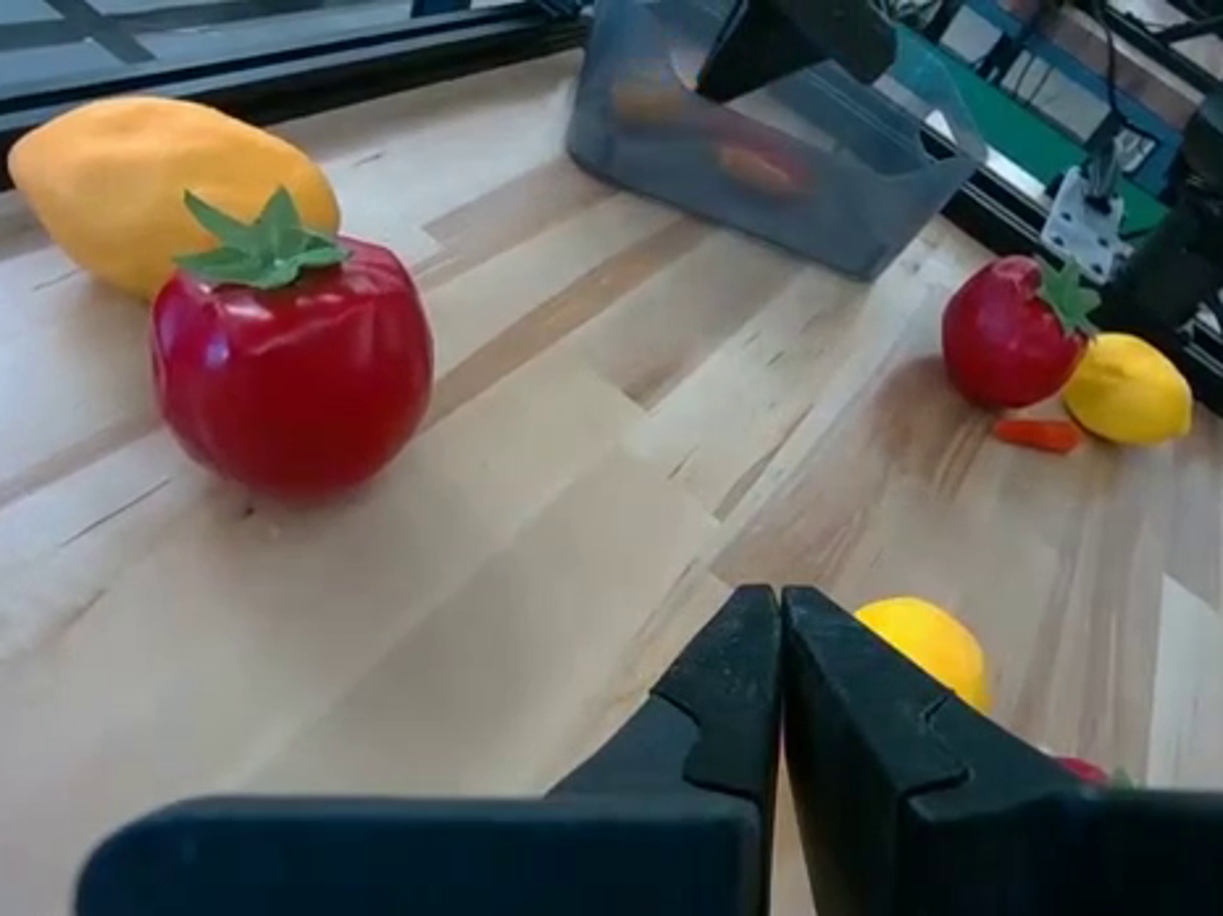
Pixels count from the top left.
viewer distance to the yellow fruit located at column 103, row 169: 0.213 metres
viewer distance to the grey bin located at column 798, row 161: 0.392 metres
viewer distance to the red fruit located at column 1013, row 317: 0.383 metres
